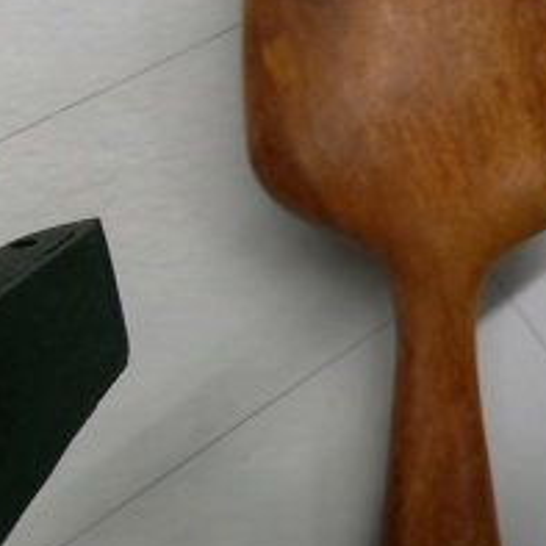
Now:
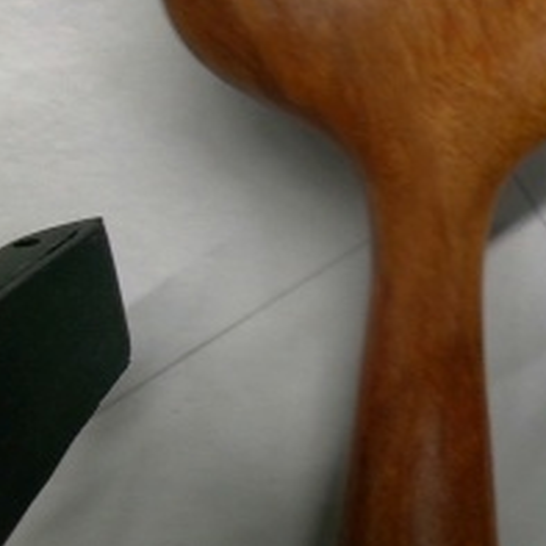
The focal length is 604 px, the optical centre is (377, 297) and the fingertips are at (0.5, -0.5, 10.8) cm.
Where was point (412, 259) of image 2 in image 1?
[427, 330]
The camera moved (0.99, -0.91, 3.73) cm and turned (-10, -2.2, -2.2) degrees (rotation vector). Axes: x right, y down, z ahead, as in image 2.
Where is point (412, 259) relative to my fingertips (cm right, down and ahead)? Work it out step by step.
In image 1: (427, 330)
Lens distortion: small
With the camera's turn undone = (427, 330) rotated by (10, 2.2, 2.2) degrees = (452, 227)
Shift in x = 452 - 412 = 40 px
Pixels from centre = 452 - 377 = 75 px
Depth = (focal length * move right - pixels from centre * move ahead) / shift = (604 * 0.99 - 75 * 3.73) / 40 = (597.96 - 279.75) / 40 = 318.21 / 40 = 8.0 cm
Right of the camera = (x - centre x) * depth / focal length = (412 - 377) * 8.0 / 604 = 0.5 cm
Down from the camera = (y - centre y) * depth / focal length = (259 - 297) * 8.0 / 604 = -0.5 cm
Offset = (right, down, depth) - fingertips = (0.5, -0.5, 8.0) - (0.5, -0.5, 10.8) = (0.0, 0.0, -2.8) cm
Is that point where the fingertips would close? maybe
